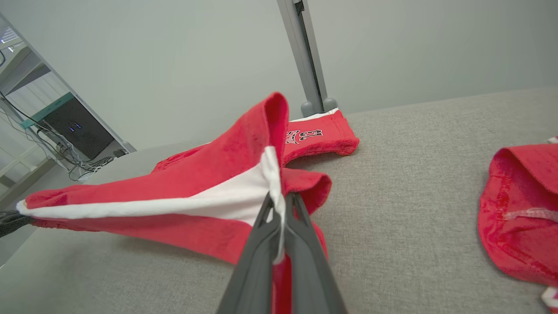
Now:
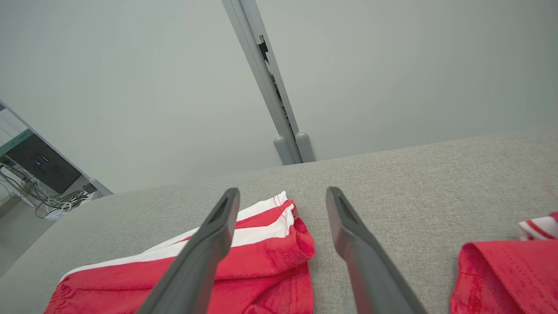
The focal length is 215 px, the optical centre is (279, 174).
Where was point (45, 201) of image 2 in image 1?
[78, 165]
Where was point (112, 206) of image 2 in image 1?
[153, 153]
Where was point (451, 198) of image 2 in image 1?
[483, 131]
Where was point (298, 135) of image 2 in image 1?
[326, 101]
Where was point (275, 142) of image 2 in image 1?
[302, 107]
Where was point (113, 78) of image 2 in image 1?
[150, 39]
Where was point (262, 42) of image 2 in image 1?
[299, 1]
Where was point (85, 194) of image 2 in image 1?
[115, 159]
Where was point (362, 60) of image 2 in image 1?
[399, 22]
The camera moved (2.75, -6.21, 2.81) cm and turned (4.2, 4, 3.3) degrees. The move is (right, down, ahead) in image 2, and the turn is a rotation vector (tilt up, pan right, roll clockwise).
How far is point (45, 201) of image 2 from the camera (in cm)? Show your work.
Match in image 1: (78, 165)
Lens distortion: too large to triangulate
Depth ≈ 158.0 cm
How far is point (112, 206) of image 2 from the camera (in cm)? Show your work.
Match in image 1: (153, 153)
Lens distortion: small
Corrected for the turn = (153, 153) rotated by (-4.2, -4, -3.3) degrees = (132, 176)
Shift in y = 176 − 206 = -30 px
Pixels from centre = 176 − 174 = 2 px
Depth = (focal length × move down − pixels from centre × move ahead) ÷ shift = (215 × (-6.21) − 2 × 2.81) ÷ (-30) = (-1335.15 − 5.62) ÷ (-30) = -1340.77 ÷ (-30) = 44.7 cm
